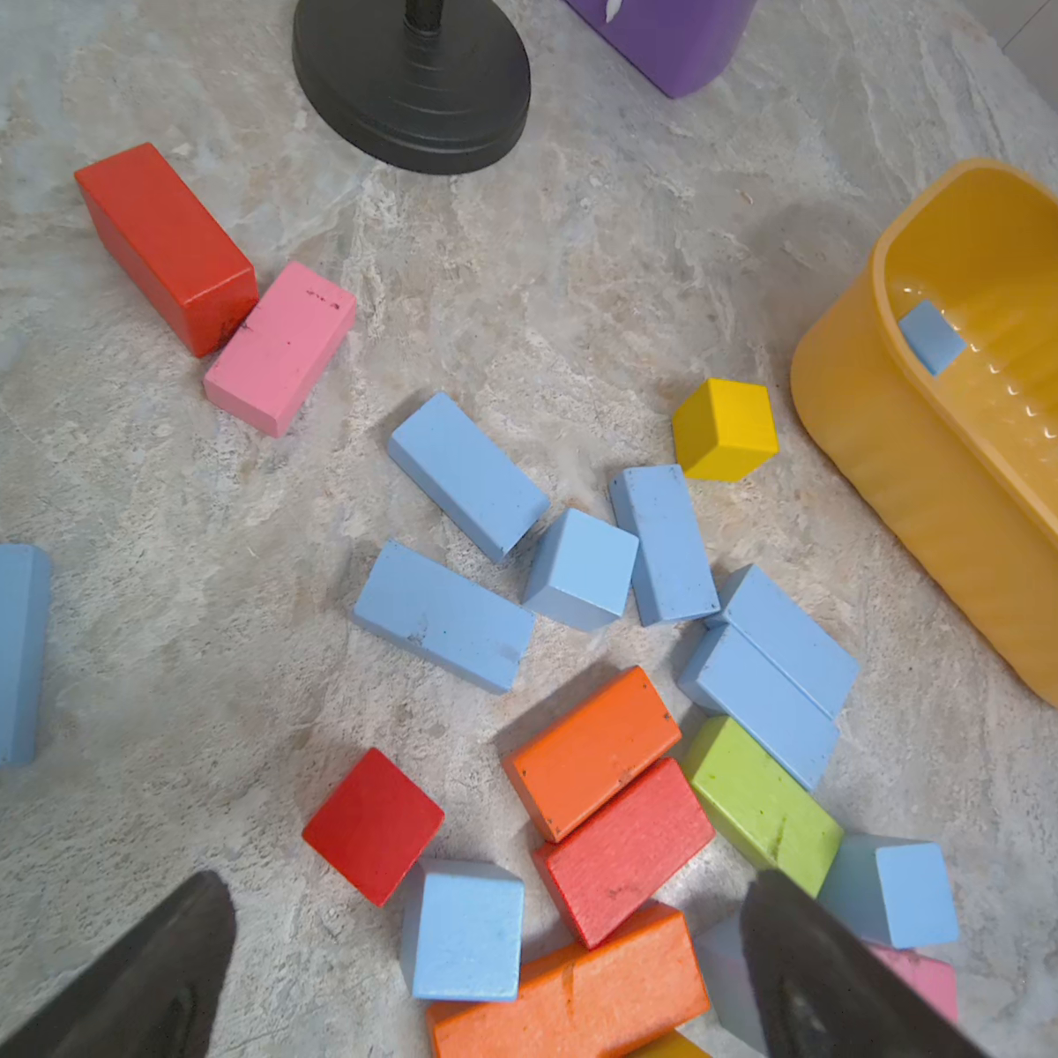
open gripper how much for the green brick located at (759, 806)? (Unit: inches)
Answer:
1.2 inches
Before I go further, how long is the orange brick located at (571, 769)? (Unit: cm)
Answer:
5.9 centimeters
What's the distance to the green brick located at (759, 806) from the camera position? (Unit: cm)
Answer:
20.9 centimeters
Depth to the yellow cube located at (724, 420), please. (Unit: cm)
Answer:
23.6 centimeters
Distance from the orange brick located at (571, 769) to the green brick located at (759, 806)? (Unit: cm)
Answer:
7.1 centimeters
